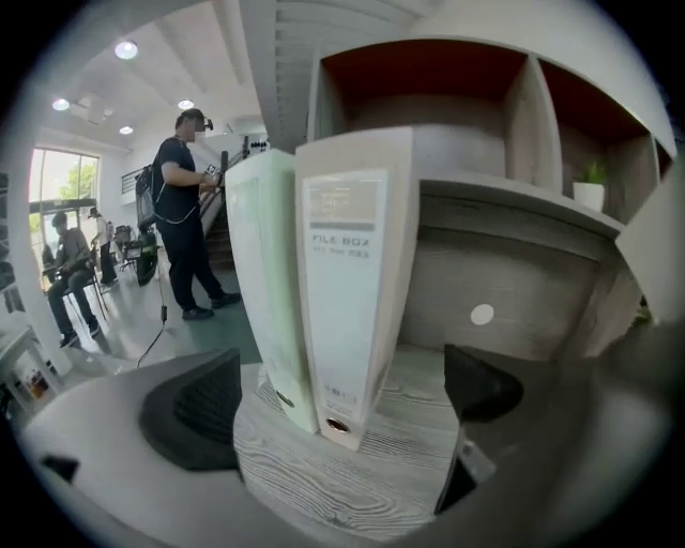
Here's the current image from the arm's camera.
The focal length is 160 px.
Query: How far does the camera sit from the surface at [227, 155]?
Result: 3.023 meters.
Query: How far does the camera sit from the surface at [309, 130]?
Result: 0.177 meters.
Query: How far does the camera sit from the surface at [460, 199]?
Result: 0.223 meters.
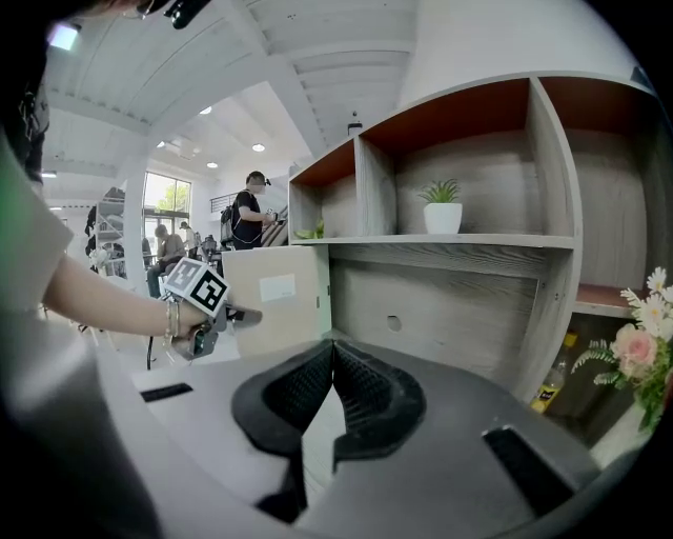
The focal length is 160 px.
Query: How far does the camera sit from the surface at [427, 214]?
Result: 0.228 meters.
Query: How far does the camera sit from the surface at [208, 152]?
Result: 3.581 meters.
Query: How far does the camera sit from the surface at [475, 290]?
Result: 0.243 meters.
